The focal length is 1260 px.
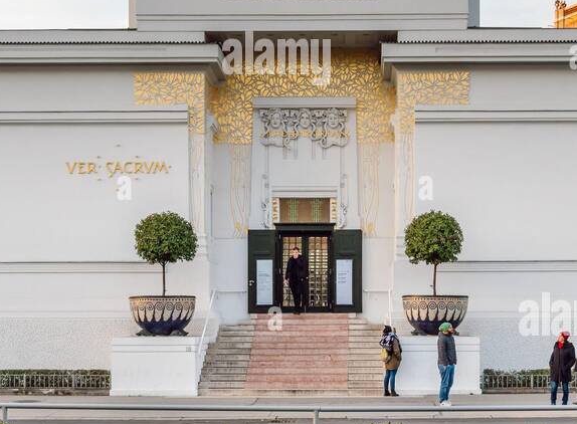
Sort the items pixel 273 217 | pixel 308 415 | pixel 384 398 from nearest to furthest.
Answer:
pixel 308 415 < pixel 384 398 < pixel 273 217

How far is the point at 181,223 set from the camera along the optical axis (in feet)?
92.7

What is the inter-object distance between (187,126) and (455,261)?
693 centimetres

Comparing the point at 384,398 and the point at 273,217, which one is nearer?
the point at 384,398

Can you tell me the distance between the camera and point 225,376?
28124 millimetres

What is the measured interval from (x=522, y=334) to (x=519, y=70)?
19.9ft

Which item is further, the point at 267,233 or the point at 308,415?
the point at 267,233

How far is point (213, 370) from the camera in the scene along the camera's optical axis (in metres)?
28.3

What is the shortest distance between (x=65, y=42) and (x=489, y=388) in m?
12.5

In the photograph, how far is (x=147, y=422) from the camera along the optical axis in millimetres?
21332

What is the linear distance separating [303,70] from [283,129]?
4.99 ft

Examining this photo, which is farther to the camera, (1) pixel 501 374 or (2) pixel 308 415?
(1) pixel 501 374

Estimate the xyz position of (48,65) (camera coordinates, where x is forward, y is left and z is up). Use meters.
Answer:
(29.23, 5.59, 3.40)

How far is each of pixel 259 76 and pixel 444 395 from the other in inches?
393

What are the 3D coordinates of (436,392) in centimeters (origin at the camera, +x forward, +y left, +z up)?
(2721, -314, -380)

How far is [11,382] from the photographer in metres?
28.6

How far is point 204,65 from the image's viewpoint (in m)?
29.3

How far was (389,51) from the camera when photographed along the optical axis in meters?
29.0

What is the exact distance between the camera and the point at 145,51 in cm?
2901

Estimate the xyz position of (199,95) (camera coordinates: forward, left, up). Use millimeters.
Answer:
(29420, 2079, 2710)

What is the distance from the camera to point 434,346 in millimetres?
27415

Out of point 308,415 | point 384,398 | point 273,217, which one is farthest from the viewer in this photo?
point 273,217

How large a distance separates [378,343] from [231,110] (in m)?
6.79
